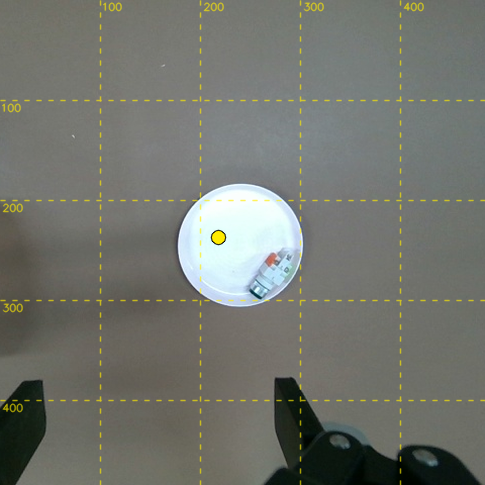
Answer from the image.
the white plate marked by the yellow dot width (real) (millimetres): 186
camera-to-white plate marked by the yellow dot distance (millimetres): 595
